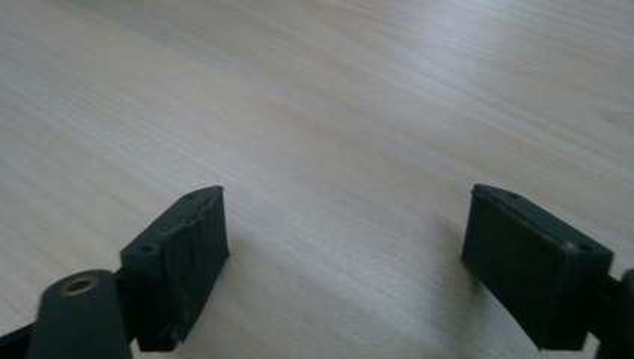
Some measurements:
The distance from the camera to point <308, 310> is 98 mm.
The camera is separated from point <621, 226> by 110 mm.
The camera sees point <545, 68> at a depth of 146 mm.
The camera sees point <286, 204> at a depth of 114 mm.
